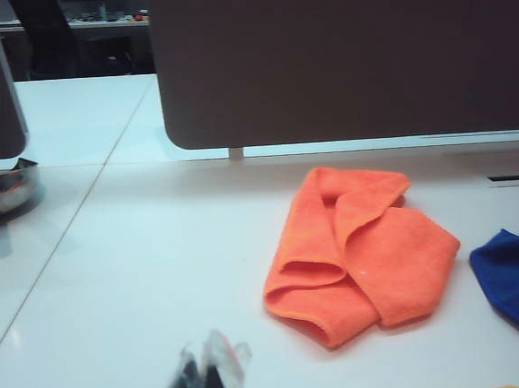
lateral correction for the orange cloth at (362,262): right
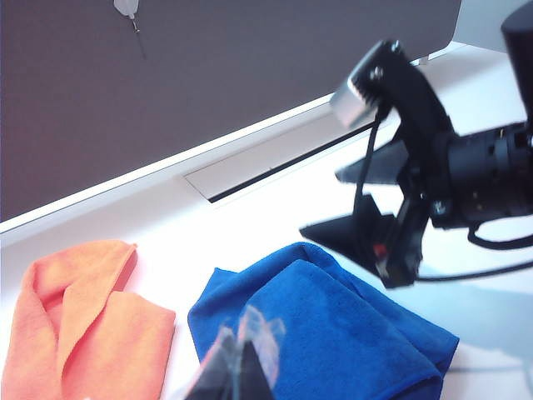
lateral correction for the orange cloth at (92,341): left
